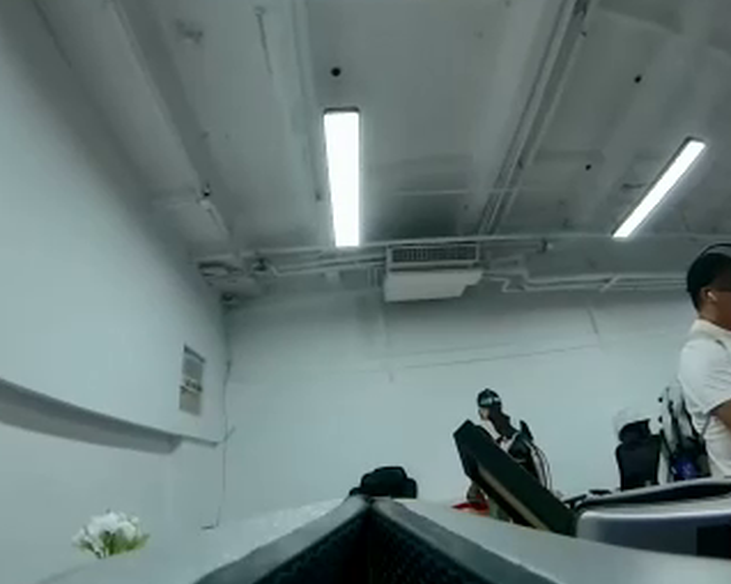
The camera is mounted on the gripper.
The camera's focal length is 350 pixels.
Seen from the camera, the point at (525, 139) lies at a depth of 2429 millimetres.
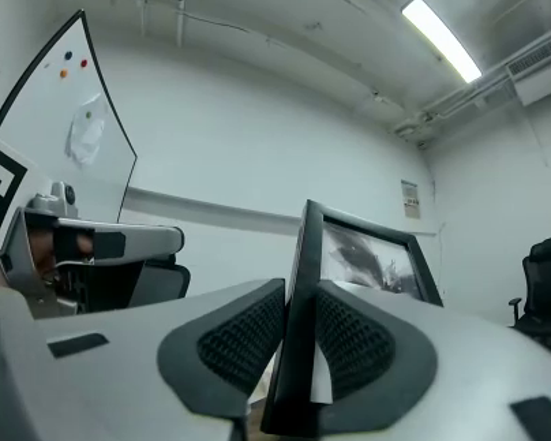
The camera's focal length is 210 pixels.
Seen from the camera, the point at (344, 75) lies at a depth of 1764 millimetres.
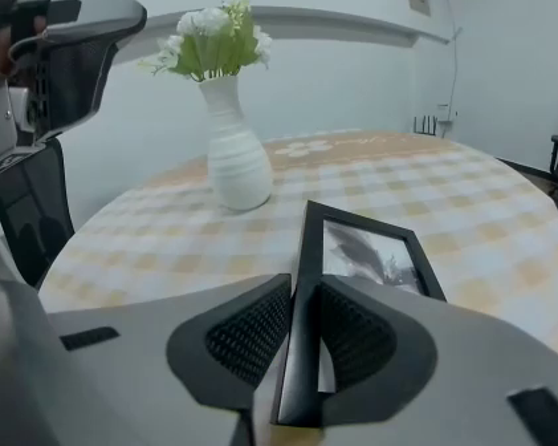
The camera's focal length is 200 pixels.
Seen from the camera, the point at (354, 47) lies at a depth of 1079 millimetres.
